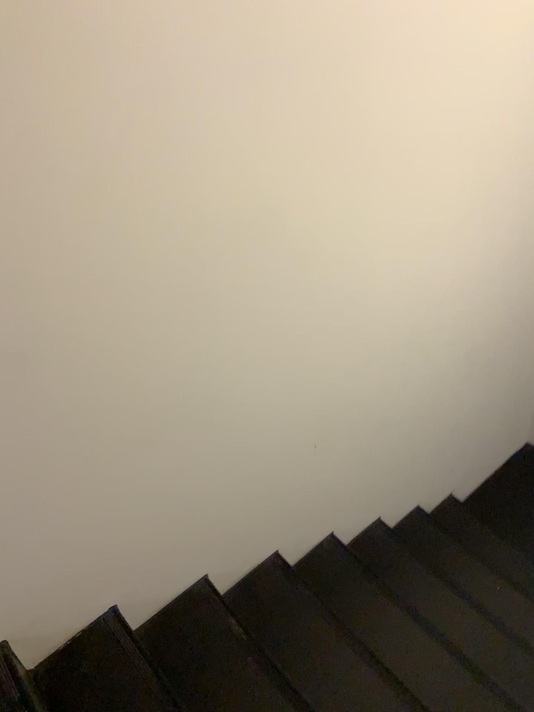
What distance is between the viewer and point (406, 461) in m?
2.51

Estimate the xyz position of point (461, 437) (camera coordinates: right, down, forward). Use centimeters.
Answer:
(91, 39, 279)

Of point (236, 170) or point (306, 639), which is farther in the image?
point (306, 639)

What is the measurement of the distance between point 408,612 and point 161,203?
5.34 feet

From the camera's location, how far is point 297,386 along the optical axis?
5.83 ft

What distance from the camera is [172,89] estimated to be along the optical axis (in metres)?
1.10

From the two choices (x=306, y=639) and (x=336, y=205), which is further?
(x=306, y=639)

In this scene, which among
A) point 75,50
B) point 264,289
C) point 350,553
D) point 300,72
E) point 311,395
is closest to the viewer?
point 75,50

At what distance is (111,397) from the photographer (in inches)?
52.5

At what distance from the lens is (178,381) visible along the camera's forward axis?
1444 mm

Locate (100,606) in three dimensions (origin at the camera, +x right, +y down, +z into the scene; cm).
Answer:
(-46, 69, 163)

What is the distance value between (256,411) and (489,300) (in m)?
1.18

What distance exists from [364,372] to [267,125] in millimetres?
956

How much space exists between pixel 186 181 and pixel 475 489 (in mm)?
2605

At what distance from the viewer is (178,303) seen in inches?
52.7

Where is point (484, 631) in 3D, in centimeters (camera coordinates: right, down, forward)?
(78, 101, 215)

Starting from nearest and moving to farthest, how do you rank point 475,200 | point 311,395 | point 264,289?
point 264,289, point 311,395, point 475,200

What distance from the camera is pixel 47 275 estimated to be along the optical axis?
1.10 m

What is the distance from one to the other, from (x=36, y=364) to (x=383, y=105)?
1.03 metres

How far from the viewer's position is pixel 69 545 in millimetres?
1450

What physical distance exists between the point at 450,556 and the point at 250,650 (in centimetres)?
118

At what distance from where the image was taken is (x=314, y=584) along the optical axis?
2.18 metres

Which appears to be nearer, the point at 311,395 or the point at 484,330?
the point at 311,395
